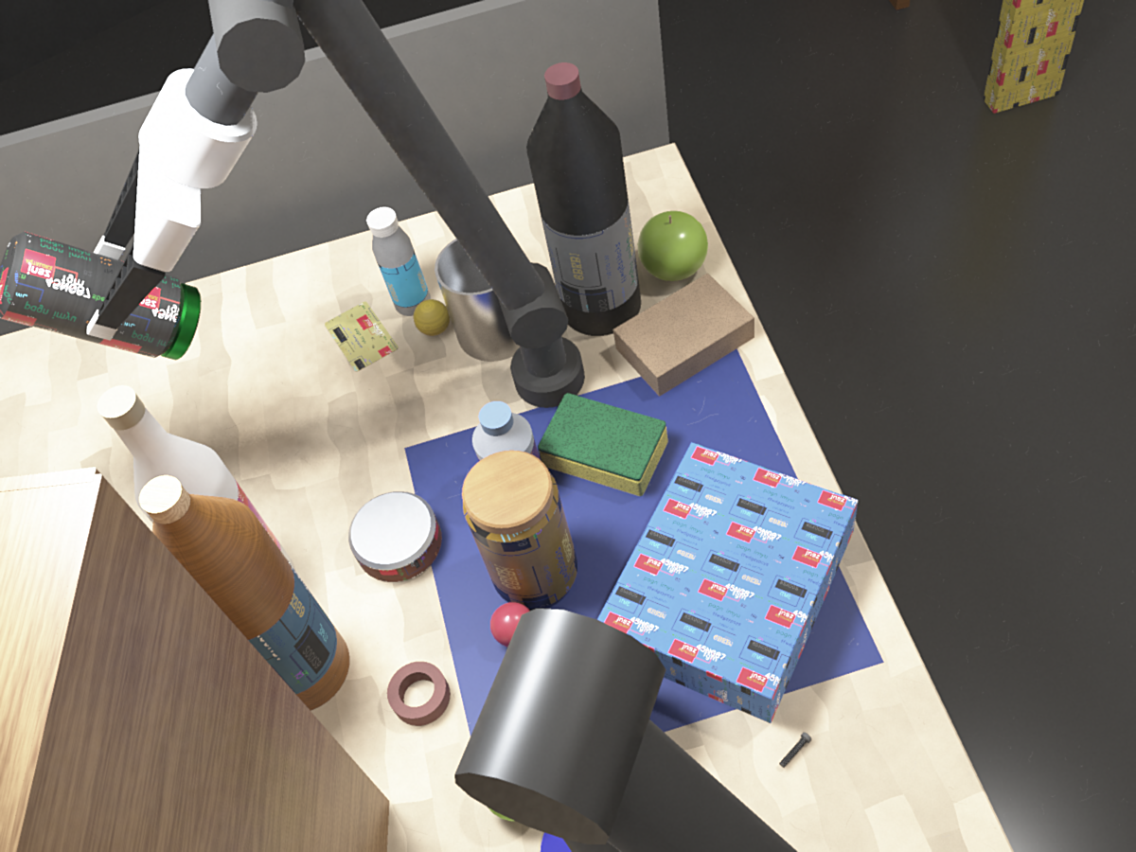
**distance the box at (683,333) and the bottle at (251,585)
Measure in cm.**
I'd say 51.9cm.

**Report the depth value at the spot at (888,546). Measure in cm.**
Estimated at 198.5cm.

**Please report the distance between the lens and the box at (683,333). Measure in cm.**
Roughly 117.8cm.

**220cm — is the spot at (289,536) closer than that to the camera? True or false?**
true

